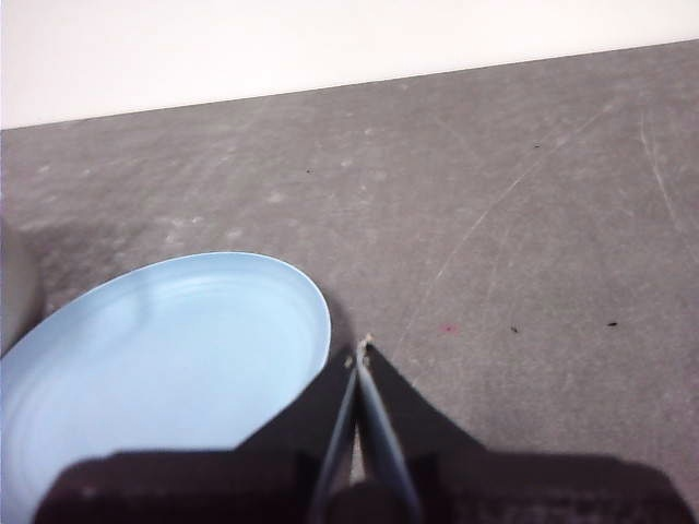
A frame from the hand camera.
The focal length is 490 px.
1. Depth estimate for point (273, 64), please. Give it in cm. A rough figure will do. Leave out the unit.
74
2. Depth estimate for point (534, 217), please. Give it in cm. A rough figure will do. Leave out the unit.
37
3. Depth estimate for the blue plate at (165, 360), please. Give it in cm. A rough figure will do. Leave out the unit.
31
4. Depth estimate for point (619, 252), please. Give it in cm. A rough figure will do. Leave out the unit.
33
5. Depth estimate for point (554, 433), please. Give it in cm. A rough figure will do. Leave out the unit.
23
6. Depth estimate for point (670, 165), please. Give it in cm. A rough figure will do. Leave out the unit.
41
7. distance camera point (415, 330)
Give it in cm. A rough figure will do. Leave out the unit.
30
